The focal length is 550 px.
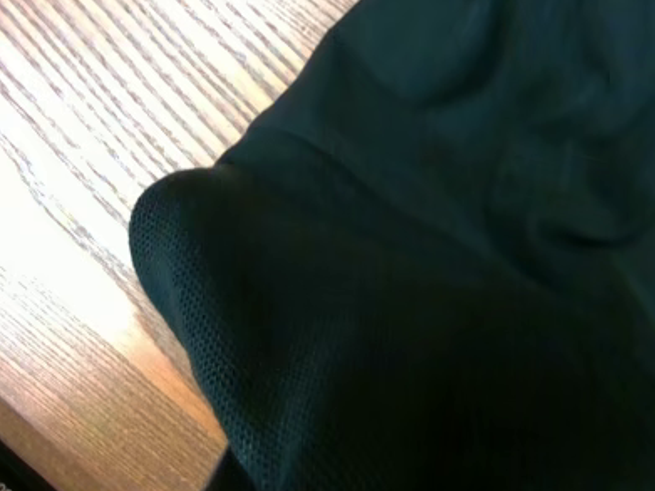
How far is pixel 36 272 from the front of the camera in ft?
0.77

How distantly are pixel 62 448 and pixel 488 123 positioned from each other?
9.36 inches

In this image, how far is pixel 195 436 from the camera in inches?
9.55

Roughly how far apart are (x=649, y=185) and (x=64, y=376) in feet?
0.82

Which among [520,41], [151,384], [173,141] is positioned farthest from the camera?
[151,384]

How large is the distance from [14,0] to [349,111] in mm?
146

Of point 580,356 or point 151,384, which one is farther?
point 151,384

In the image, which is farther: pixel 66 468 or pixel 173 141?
pixel 66 468

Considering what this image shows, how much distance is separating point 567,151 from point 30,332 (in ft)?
0.77

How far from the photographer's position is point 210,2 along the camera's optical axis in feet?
0.66

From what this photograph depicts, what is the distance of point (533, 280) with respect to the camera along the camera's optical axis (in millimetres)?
198

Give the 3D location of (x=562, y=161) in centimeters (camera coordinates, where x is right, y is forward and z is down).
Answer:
(8.0, 19.2, -2.9)

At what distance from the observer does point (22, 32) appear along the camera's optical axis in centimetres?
21.2

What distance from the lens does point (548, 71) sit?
7.29 inches

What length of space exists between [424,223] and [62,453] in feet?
0.67

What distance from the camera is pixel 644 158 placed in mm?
188

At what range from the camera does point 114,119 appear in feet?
0.71

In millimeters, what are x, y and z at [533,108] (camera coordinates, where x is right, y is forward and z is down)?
(69, 189, -47)

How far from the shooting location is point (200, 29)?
0.673ft

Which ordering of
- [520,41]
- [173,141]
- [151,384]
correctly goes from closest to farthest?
[520,41]
[173,141]
[151,384]

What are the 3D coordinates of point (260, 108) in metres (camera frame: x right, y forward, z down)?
(-0.026, 0.209, -0.053)

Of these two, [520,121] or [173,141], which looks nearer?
[520,121]
